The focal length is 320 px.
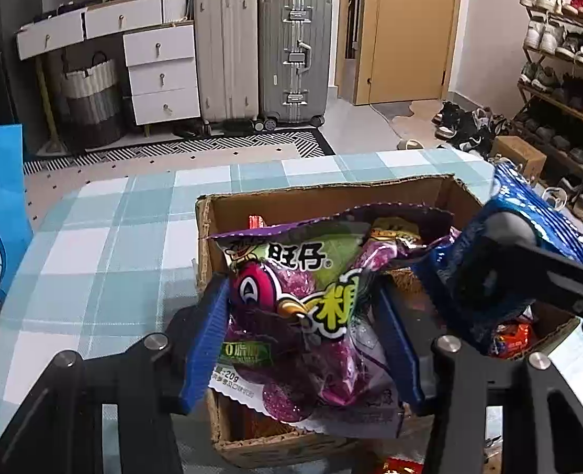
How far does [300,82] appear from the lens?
1776 millimetres

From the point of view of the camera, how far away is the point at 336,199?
0.276 meters

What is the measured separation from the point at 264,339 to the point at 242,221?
0.166 meters

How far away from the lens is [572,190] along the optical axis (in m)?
1.319

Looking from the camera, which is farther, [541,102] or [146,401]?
[541,102]

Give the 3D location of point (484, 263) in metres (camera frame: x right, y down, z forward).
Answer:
(0.065, 0.011, 0.095)

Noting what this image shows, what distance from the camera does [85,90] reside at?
160.6 centimetres

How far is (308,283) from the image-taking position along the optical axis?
117mm

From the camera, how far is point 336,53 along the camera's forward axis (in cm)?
253.5

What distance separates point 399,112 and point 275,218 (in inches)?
103.26

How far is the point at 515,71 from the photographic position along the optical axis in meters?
1.887

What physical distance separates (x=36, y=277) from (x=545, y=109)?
8.343 feet

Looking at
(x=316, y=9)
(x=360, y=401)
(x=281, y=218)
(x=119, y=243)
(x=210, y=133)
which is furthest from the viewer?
(x=210, y=133)

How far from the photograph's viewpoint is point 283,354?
4.49 inches

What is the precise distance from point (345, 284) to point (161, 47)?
6.477 feet

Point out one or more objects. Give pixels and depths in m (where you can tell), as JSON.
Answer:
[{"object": "blue snack packet", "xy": [530, 209]}, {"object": "cardboard box", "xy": [307, 196], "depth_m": 0.270}, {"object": "shoe rack", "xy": [580, 78]}]

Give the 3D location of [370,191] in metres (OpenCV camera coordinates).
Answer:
(0.070, -0.040, 0.277)

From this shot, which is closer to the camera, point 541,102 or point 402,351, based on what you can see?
point 402,351
